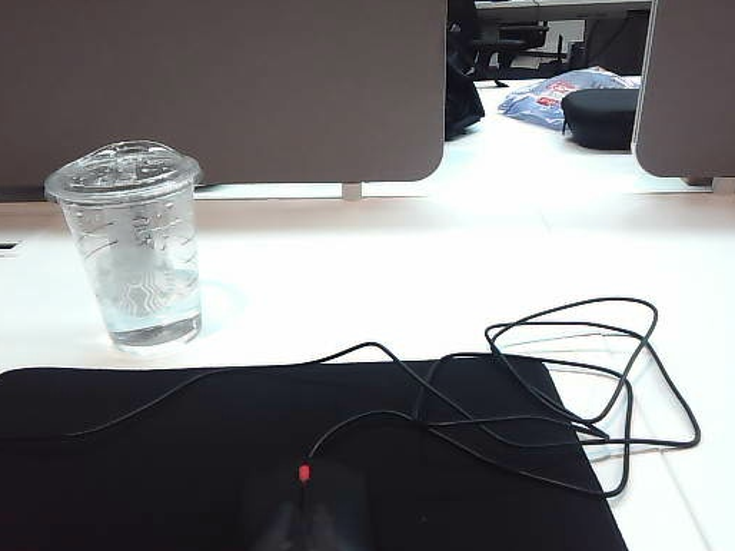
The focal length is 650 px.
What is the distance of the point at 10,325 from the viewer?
49.8 centimetres

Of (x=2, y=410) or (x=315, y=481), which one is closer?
(x=315, y=481)

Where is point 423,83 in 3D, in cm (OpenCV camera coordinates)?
(5.8, -19.7, 67.0)

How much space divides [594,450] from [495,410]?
0.06 m

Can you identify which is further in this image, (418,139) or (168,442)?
(418,139)

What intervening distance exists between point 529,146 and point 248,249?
0.48m

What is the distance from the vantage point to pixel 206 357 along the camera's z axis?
449mm

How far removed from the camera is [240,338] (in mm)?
470

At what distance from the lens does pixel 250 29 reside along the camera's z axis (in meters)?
0.65

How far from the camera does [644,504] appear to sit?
12.44 inches

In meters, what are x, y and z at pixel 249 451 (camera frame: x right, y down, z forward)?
(-0.064, 0.095, 0.352)

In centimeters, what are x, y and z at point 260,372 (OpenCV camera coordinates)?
(-6.9, 6.3, 42.1)

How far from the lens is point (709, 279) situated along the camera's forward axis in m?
0.53

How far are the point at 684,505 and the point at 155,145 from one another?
0.39m

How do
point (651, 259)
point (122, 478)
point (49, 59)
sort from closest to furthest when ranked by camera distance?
point (122, 478) → point (651, 259) → point (49, 59)

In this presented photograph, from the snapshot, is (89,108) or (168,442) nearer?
(168,442)

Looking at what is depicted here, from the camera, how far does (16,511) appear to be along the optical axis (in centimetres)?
31.8

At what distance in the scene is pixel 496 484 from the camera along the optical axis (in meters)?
0.32

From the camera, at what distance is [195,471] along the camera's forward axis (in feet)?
1.11

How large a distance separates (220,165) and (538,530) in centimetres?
54.3

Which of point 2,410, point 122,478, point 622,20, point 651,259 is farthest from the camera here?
point 622,20

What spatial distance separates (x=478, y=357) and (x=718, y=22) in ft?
1.46

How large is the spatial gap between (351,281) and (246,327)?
0.11 metres
